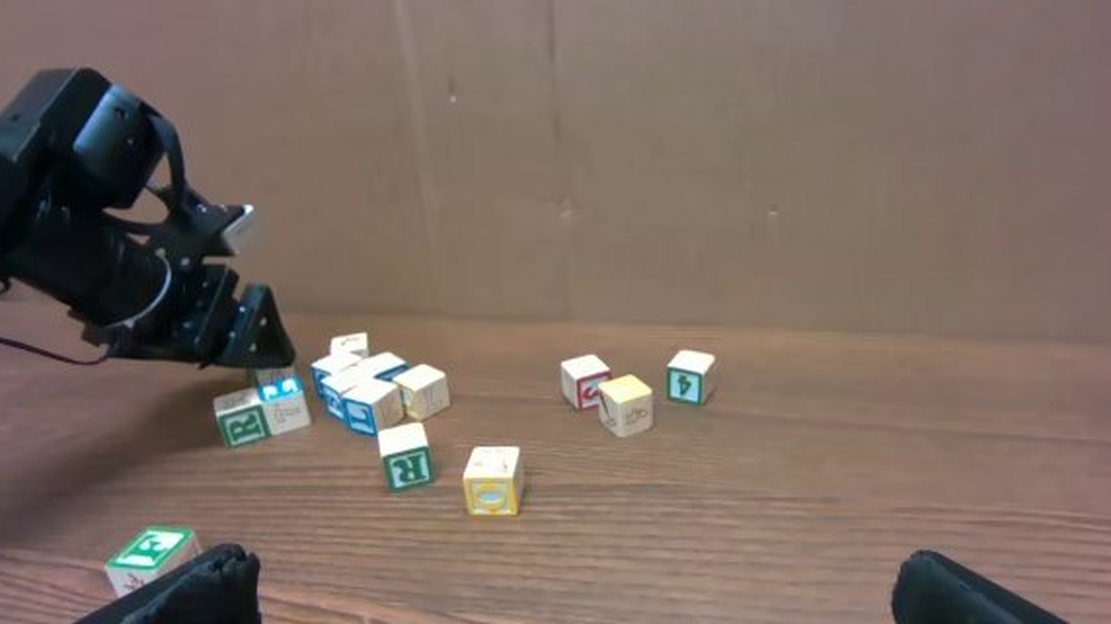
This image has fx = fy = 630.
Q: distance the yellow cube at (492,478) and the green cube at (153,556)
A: around 17.8 cm
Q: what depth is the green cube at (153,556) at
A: around 32.4 cm
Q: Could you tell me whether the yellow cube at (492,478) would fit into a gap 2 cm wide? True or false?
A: false
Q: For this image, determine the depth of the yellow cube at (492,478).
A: around 37.1 cm
